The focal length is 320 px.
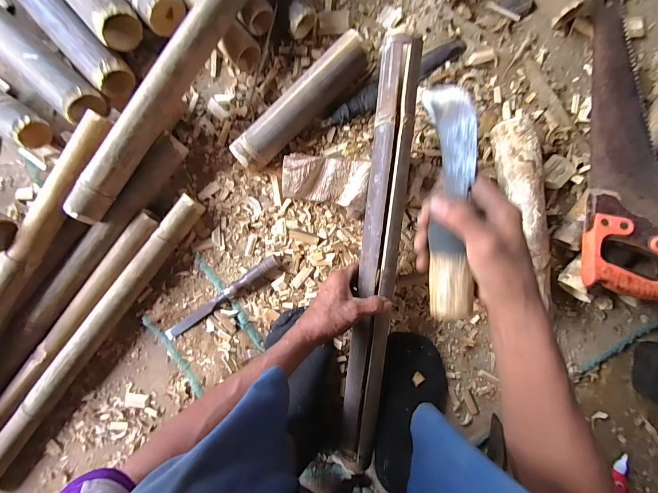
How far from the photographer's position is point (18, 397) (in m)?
0.54

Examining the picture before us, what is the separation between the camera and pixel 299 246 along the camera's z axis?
55.6cm

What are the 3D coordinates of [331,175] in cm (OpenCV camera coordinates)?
(0.4, -11.4, 51.2)

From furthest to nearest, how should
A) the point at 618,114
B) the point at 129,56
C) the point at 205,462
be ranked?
the point at 129,56 → the point at 618,114 → the point at 205,462

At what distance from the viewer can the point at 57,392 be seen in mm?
546

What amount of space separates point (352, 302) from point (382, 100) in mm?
289

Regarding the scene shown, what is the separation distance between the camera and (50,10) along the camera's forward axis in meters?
0.50

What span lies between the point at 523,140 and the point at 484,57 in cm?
16.5

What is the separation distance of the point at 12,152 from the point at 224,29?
1.523 feet

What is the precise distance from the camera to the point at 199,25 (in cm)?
45.6

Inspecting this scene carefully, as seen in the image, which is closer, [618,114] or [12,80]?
[618,114]

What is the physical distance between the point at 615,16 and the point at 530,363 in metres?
0.60

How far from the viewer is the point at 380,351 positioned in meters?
0.49

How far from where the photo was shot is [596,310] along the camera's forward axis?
0.53m

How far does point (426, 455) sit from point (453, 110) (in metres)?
0.37

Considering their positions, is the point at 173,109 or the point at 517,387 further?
the point at 173,109

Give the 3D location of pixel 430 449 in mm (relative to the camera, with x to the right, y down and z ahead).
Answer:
(109, 220, 345)

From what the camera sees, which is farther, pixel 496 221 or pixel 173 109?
pixel 173 109

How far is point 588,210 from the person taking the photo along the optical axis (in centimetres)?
47.8

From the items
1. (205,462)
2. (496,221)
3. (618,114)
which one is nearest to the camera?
(205,462)

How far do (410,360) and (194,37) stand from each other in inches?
23.39

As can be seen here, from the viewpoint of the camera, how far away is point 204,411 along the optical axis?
1.138 ft

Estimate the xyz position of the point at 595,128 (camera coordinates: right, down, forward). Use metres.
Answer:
(0.422, -0.187, 0.506)
